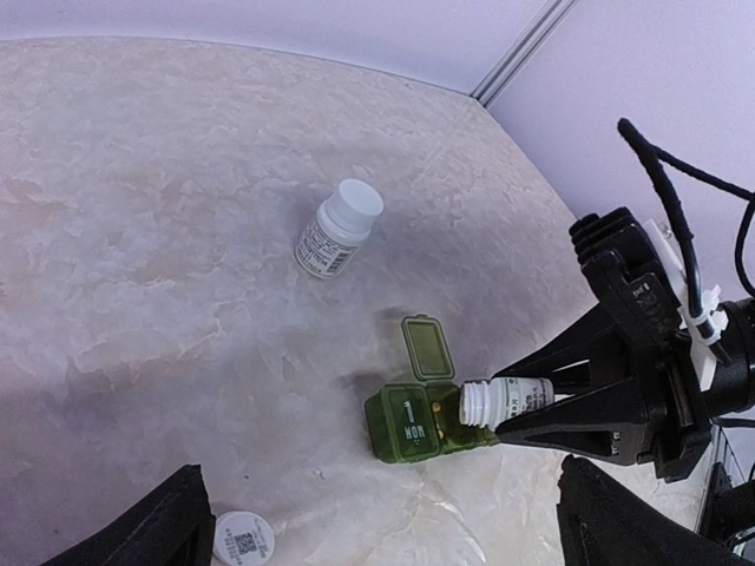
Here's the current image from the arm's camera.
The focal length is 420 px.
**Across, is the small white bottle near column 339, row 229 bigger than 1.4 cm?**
Yes

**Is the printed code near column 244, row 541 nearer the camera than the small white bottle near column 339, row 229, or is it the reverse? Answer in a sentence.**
Between the printed code near column 244, row 541 and the small white bottle near column 339, row 229, the one that comes first in depth is the printed code.

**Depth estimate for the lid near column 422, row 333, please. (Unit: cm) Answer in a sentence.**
From the viewpoint of this photo, the lid near column 422, row 333 is 25 cm away.

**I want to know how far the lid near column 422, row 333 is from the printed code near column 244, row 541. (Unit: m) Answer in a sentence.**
The distance of the lid near column 422, row 333 from the printed code near column 244, row 541 is about 0.15 m.

